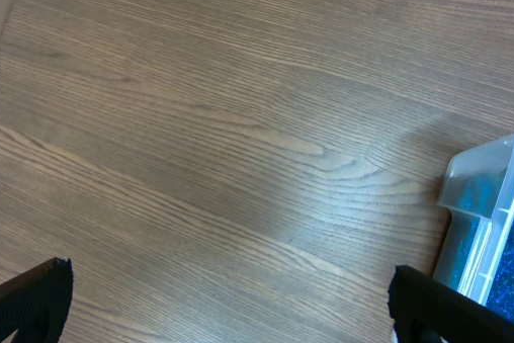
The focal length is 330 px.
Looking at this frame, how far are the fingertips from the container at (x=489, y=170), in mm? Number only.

300

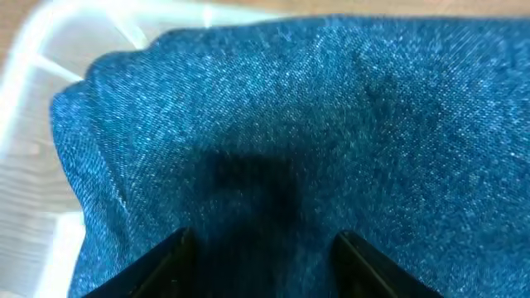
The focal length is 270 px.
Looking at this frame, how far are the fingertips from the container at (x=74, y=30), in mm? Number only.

305

